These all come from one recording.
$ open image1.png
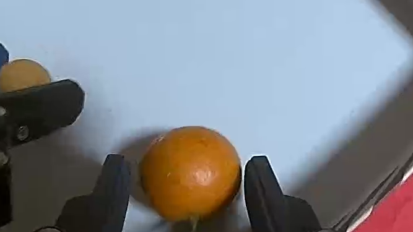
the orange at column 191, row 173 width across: 3.0 cm.
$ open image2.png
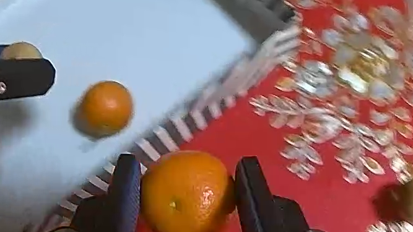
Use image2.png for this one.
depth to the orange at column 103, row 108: 21.8 cm.
